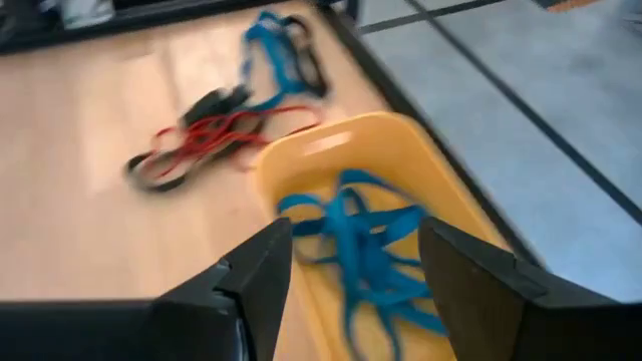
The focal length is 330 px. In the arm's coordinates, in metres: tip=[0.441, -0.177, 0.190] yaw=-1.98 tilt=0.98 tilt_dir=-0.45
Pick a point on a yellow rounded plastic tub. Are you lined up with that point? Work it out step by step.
Yellow rounded plastic tub: at (377, 141)
Where the gripper would land if lowered vertically: (322, 332)
Error right in the picture ≈ 0.049 m
Error up in the picture ≈ 0.154 m
Picture right, in the arm's axes = (cos(yaw), sin(yaw)) = (cos(-1.98), sin(-1.98)) = (-0.398, -0.917)
Picture up, in the arm's axes = (-sin(yaw), cos(yaw)) = (0.917, -0.398)
Move = error right * picture right + error up * picture up = 0.049 * (-0.398, -0.917) + 0.154 * (0.917, -0.398) = (0.122, -0.106) m
Goal = tip + move = (0.441, -0.177) + (0.122, -0.106) = (0.563, -0.283) m
Distance to move = sqrt(0.122^2 + (-0.106)^2) = 0.162 m
Lined up (within 0.02 m)? 0.162 >= 0.02, so no
